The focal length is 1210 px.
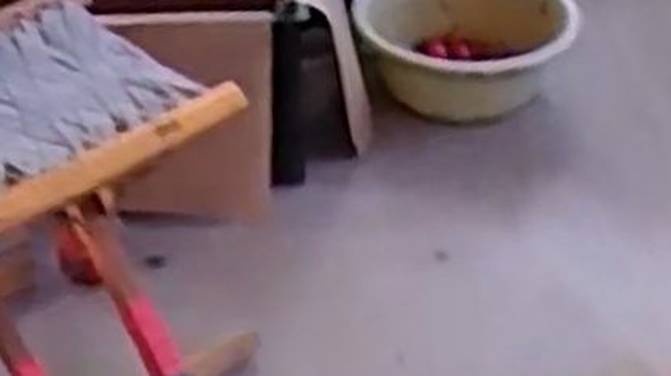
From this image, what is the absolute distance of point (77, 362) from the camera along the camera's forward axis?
1.123 m

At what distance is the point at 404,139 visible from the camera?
1.388 meters

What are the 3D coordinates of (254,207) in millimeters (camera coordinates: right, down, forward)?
(-86, 21, 1270)

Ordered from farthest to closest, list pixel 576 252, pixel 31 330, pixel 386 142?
pixel 386 142 > pixel 576 252 > pixel 31 330

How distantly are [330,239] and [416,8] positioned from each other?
388 mm

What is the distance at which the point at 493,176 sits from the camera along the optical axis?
4.336 ft

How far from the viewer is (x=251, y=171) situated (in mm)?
1252

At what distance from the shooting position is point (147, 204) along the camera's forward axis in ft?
4.143

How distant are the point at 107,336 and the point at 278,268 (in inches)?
7.14

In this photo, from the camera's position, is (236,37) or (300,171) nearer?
(236,37)

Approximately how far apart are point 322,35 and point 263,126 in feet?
0.669

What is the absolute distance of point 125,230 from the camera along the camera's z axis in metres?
1.230

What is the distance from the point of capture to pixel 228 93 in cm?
92.7

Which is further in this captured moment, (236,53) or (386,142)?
(386,142)

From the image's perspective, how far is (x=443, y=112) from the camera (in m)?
1.382

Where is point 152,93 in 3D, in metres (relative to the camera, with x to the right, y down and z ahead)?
(-0.143, -0.074, 0.941)

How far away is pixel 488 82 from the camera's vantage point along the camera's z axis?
1.353 m

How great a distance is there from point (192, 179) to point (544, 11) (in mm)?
468

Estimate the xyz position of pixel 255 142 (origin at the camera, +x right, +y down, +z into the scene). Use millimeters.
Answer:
(-81, -46, 1229)

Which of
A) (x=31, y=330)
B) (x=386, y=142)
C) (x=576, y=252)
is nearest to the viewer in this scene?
(x=31, y=330)

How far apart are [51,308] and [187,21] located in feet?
1.013

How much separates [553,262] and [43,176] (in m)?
0.581

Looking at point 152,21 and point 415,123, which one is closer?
point 152,21
